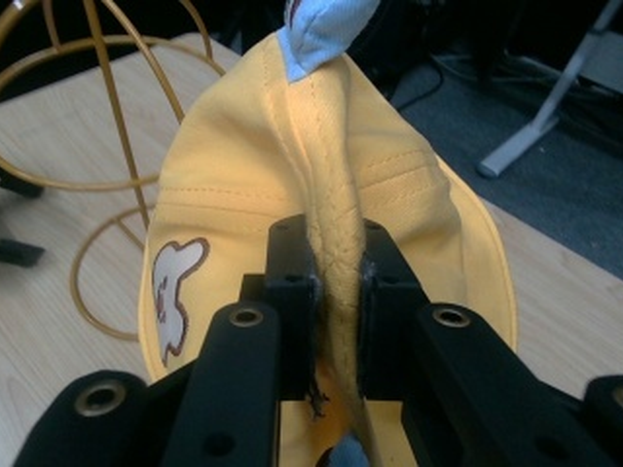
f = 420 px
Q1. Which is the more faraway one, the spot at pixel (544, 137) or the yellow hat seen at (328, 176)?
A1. spot at pixel (544, 137)

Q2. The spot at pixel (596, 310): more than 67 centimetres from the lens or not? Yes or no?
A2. no

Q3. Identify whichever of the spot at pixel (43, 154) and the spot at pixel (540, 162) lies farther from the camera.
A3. spot at pixel (540, 162)

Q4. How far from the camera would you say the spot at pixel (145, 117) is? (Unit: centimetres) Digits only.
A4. 53.9

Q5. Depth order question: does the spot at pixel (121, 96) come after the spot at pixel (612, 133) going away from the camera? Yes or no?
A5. no

